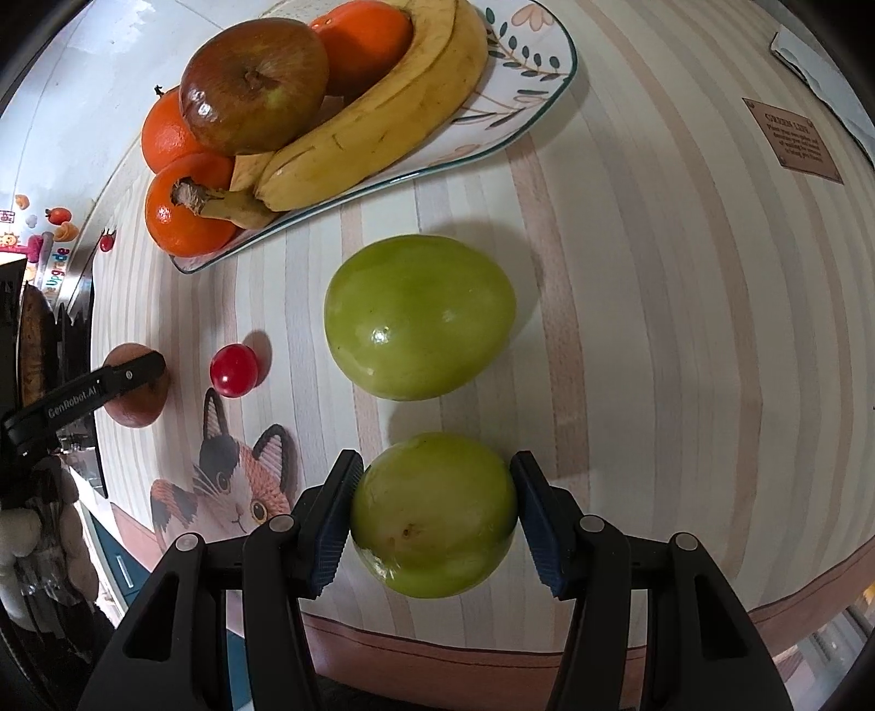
(1) if the fingers only open to 100 mm, is the smooth green apple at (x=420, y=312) too wide for them?
Solution: no
(2) If a person carried the calico cat to the smooth green apple, would they be moving it farther from the camera or closer to the camera?
Solution: closer
(3) To put the smooth green apple where the calico cat is, should it go right or left in the photo?
Solution: left
(4) If the calico cat were picked up and set down at the plate at (x=487, y=112), which way would it have moved across the image: left or right?
Solution: right
(5) Picture-wise, does getting the smooth green apple to the calico cat require moving it down or up?
Solution: down
(6) which way does the shiny cherry tomato at (x=235, y=363) need to move to get to the smooth green apple? left or right?
Solution: right
